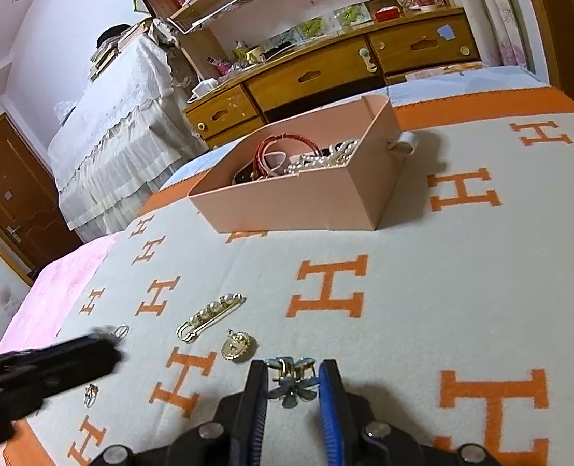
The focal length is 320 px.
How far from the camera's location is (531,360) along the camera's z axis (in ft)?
0.297

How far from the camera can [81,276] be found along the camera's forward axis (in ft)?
3.141

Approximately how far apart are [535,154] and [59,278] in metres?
1.565

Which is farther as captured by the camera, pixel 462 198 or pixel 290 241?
pixel 290 241

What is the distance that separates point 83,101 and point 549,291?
2260 mm

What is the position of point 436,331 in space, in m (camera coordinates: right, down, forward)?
(0.067, 0.042, 0.124)

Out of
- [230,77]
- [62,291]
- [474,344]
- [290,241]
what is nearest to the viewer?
[474,344]

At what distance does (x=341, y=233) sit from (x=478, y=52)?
0.992 metres

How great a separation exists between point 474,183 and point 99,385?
0.333 m

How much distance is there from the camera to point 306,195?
8.11 inches

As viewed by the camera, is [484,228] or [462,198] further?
[462,198]

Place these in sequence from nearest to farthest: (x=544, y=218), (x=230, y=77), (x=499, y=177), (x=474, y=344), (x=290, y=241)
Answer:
1. (x=474, y=344)
2. (x=544, y=218)
3. (x=499, y=177)
4. (x=290, y=241)
5. (x=230, y=77)

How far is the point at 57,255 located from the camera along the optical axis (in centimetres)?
270.6

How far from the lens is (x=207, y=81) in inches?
50.44

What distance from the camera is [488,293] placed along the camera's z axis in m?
0.124

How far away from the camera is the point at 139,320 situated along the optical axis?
25.8 cm

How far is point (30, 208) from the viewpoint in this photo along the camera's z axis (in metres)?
2.539

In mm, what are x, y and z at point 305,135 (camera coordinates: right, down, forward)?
(20, -105, 327)

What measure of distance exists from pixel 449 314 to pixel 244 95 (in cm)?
122.3

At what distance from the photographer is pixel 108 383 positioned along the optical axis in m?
0.210

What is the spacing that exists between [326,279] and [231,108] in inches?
47.45

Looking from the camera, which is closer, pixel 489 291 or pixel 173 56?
pixel 489 291

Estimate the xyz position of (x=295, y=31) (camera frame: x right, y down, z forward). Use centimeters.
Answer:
(3.5, -104.6, 139.4)
